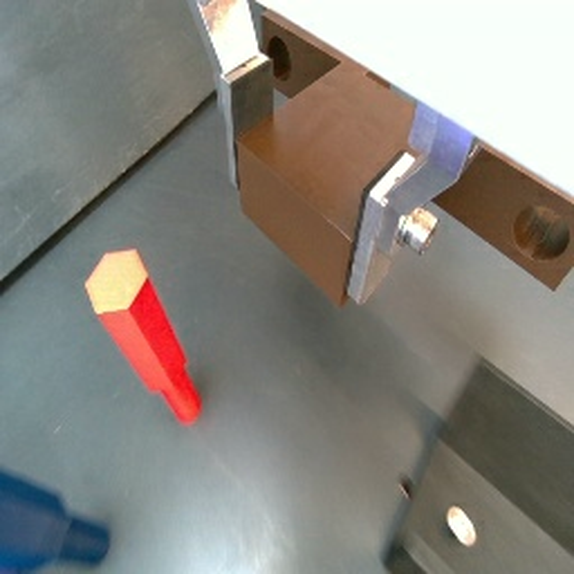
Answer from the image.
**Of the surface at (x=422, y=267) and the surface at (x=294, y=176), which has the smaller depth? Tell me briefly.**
It's the surface at (x=294, y=176).

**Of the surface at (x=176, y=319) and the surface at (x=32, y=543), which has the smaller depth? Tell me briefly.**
It's the surface at (x=32, y=543).

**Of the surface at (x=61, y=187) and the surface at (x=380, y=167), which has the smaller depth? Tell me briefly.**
It's the surface at (x=380, y=167).

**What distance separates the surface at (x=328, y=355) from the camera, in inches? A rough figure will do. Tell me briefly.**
Its depth is about 9 inches.

